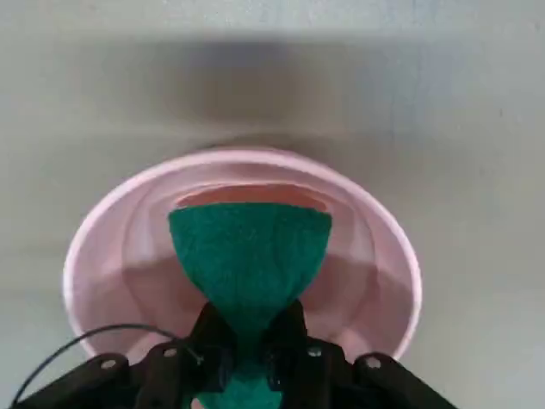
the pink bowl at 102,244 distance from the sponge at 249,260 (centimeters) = 6
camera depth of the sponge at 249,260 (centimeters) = 13
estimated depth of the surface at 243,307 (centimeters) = 13
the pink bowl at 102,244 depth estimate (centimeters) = 13
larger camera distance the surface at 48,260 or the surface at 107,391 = surface at 48,260
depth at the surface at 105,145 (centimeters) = 15
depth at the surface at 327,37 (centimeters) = 13
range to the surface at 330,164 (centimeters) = 16
